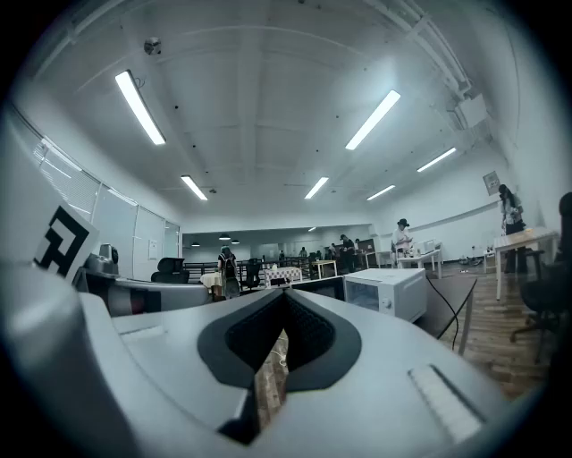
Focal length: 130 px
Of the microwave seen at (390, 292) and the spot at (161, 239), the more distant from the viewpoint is the spot at (161, 239).
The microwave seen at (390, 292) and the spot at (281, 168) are 4.06 m apart.
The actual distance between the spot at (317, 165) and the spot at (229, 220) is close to 3.50 m.
